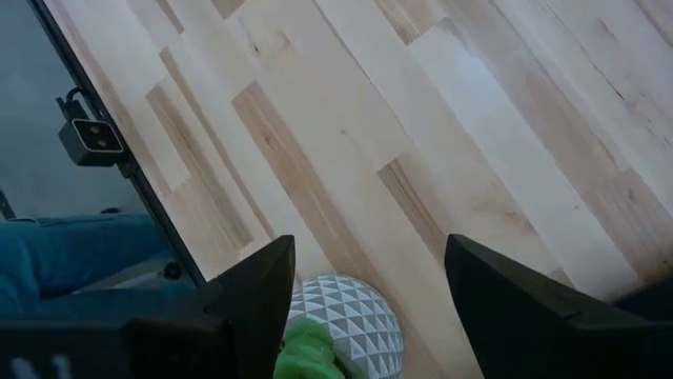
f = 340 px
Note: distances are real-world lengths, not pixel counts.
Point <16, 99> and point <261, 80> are 185.3 cm apart.
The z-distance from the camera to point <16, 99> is 153.6 cm.
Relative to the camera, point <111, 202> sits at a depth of 140.9 cm.
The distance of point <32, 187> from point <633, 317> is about 208.8 cm.
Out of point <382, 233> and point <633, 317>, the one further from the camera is point <382, 233>.
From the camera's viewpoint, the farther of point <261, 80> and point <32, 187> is point <32, 187>.
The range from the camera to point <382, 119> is 32.4 cm.
